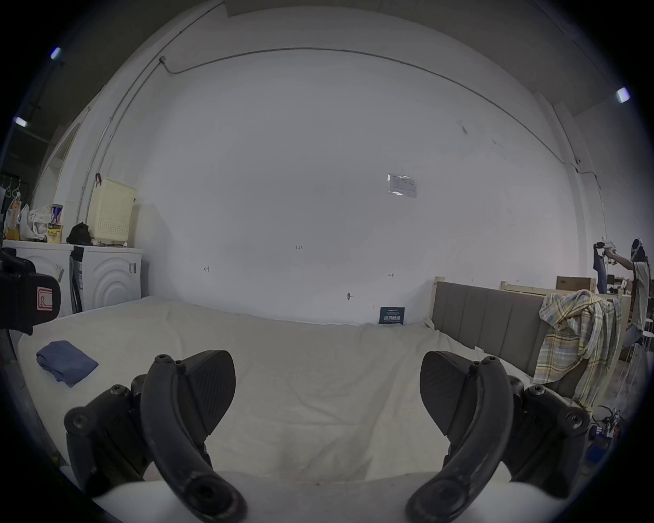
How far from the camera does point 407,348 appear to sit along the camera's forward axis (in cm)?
77.7

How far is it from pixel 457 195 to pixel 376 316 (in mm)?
1141

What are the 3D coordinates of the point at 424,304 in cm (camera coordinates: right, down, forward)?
(68.5, 29.9, 123.2)

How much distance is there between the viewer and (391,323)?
1.22 metres

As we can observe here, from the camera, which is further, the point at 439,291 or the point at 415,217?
the point at 415,217

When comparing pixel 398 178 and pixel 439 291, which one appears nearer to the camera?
pixel 439 291

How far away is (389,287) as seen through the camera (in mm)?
1229

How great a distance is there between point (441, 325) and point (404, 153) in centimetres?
123.8

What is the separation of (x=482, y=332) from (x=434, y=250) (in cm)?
71.9

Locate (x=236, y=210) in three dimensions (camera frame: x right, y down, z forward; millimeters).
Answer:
(-612, -351, 1201)

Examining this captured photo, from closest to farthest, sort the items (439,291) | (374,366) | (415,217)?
(374,366), (439,291), (415,217)

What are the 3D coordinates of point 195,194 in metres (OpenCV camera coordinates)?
(-0.990, -0.510, 1.192)

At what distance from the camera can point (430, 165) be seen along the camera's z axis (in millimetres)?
1262

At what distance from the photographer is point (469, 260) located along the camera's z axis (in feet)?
4.12

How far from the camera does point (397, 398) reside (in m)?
0.43

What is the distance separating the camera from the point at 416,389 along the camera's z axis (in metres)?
0.46

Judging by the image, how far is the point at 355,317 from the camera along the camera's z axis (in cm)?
121.2

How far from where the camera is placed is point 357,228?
122.8 cm

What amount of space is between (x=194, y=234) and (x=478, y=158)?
252.5 cm

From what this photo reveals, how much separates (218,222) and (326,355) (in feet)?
3.60

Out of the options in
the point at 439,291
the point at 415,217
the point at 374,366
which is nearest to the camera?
the point at 374,366

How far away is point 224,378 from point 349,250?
1169 millimetres

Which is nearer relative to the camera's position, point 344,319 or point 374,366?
point 374,366
